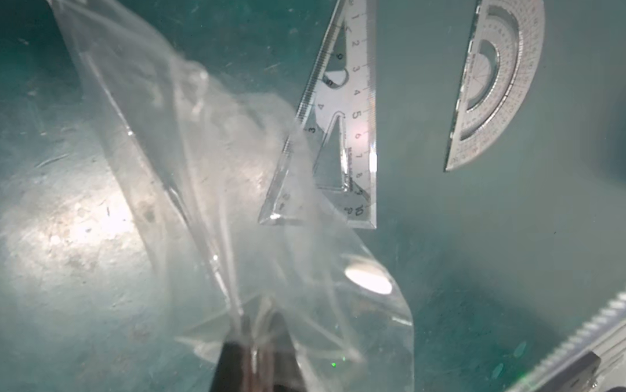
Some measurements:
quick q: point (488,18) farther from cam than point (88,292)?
Yes.
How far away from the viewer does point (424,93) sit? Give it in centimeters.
18.3
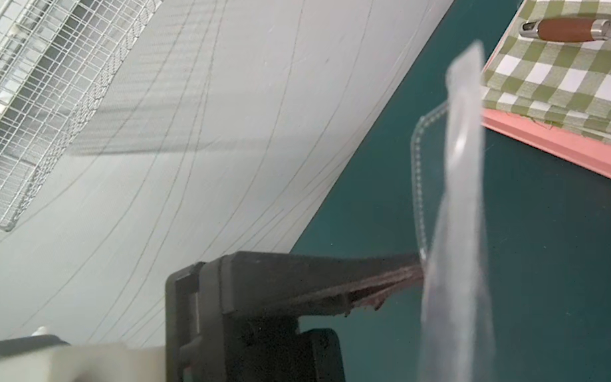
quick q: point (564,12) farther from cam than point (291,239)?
No.
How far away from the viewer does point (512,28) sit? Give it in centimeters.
51.3
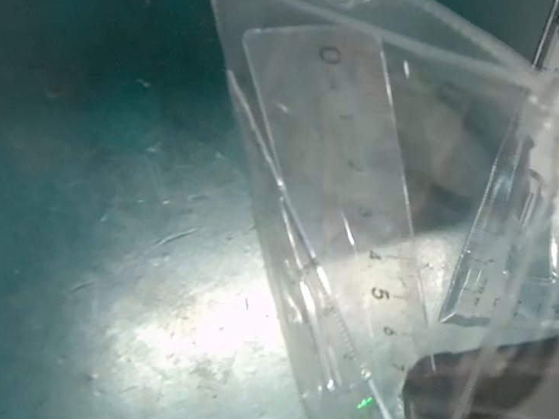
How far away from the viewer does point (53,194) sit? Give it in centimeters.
12.8
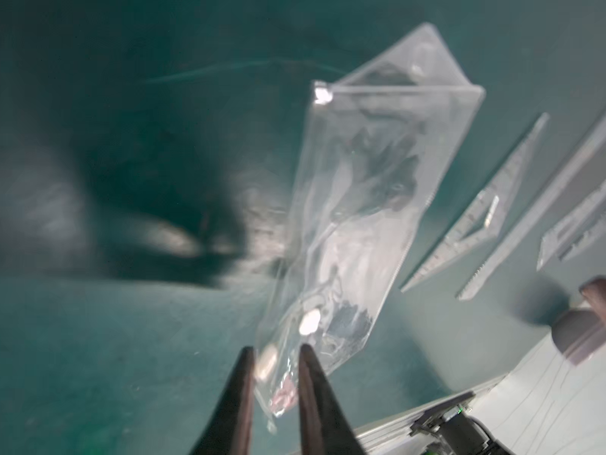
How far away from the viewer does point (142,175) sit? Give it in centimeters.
6.5
